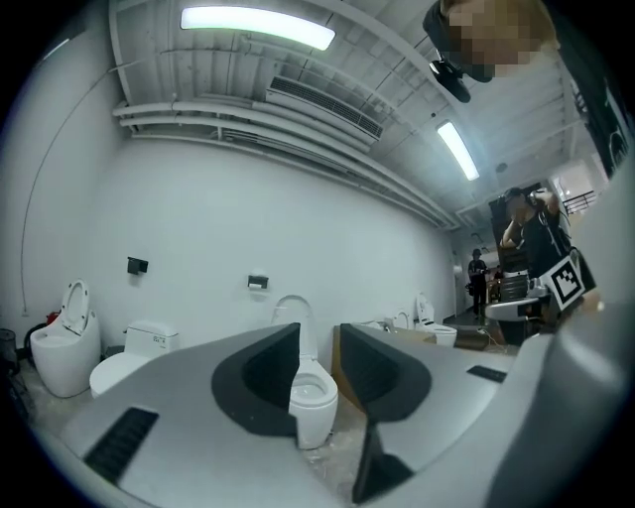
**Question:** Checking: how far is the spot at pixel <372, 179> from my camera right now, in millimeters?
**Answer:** 1849 millimeters

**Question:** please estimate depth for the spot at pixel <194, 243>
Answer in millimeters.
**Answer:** 1106 millimeters

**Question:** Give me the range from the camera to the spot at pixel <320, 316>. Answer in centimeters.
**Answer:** 147.5 centimeters

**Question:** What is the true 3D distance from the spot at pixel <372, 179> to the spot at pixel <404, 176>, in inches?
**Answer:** 31.6 inches

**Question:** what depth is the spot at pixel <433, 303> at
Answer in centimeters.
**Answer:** 248.6 centimeters

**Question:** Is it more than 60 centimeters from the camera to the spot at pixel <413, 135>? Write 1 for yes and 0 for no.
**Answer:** 1

